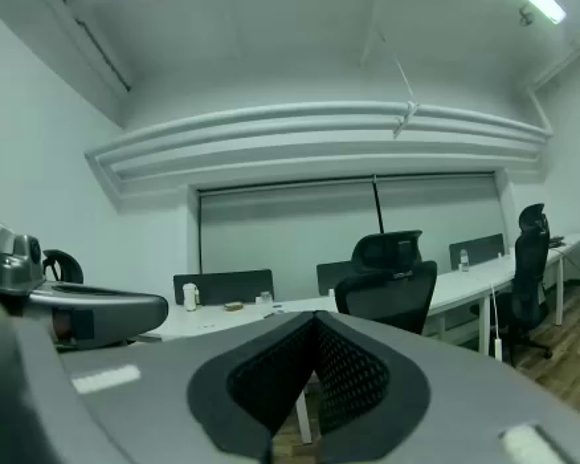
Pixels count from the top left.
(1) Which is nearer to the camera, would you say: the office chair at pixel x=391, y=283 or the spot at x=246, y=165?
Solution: office chair at pixel x=391, y=283
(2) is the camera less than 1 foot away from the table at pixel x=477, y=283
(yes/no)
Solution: No
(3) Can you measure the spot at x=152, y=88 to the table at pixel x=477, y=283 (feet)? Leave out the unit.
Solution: 11.4
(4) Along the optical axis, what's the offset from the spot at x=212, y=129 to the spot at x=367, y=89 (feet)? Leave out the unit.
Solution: 0.8
